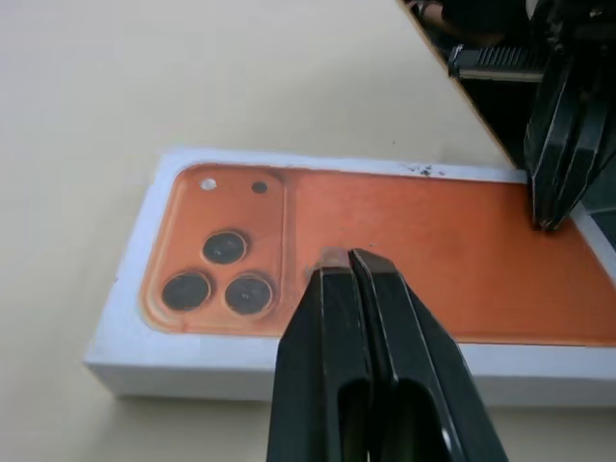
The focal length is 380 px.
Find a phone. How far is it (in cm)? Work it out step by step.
Location: (246, 231)
Edges: (154, 247), (597, 261)
Size in pixels = √((597 - 154)² + (261 - 247)²) = 443 px
Actual size ≈ 14.9 cm
Depth = focal length · actual size / size in pixels = 380 · 14.9 / 443 = 12.8 cm
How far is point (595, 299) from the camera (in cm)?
11.9
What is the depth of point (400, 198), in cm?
13.9
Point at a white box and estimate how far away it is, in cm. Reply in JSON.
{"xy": [138, 360], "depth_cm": 9.7}
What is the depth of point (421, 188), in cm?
14.3
